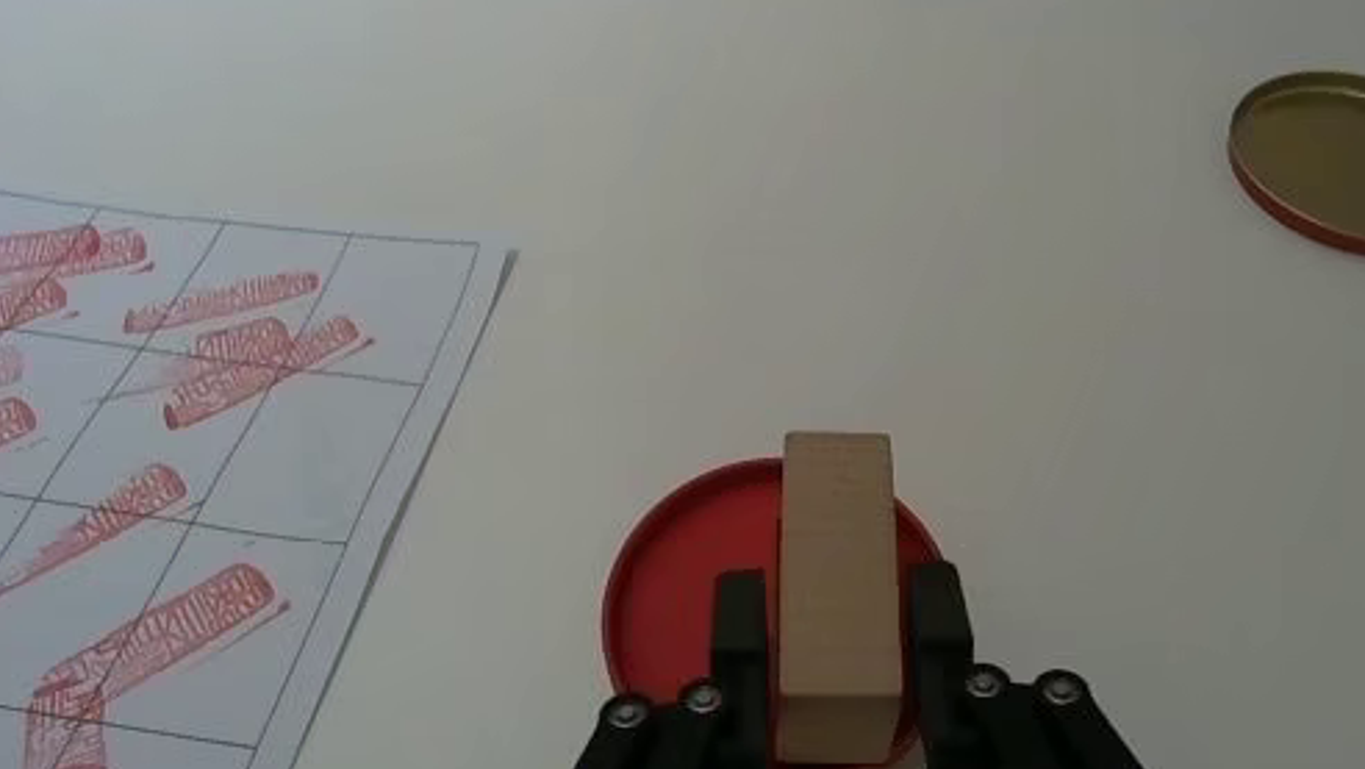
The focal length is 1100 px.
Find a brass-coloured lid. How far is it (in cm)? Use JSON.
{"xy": [1358, 159], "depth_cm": 29.1}
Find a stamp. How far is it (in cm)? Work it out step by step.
Location: (839, 584)
Opposite edges: (838, 762), (843, 435)
Size in the image = sqrt((843 - 838)**2 + (762 - 435)**2) = 327 px
True size ~ 5.0 cm
Distance from the camera = focal length * true size / size in the image = 1100 * 5.0 / 327 = 16.8 cm
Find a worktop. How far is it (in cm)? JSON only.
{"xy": [758, 70], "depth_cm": 31.1}
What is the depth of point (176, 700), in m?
0.197
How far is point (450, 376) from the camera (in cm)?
24.4
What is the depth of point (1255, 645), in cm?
21.1
